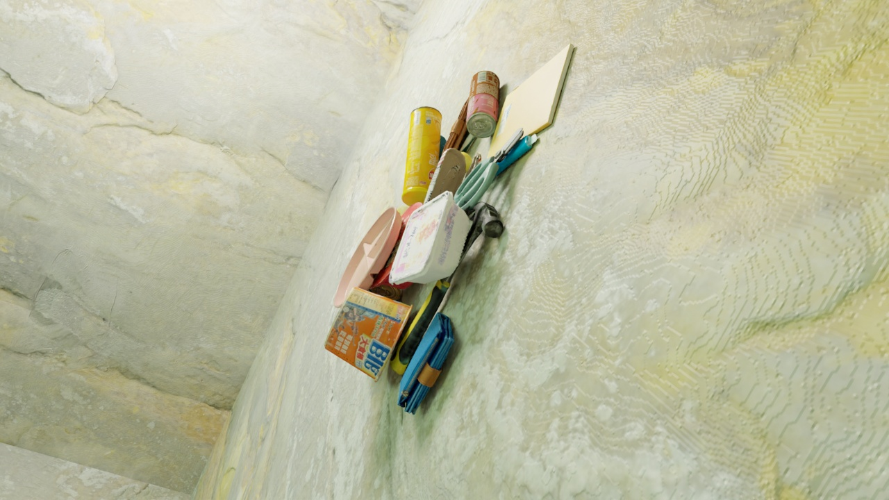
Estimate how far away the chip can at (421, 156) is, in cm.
132.4
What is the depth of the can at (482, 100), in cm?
119.6
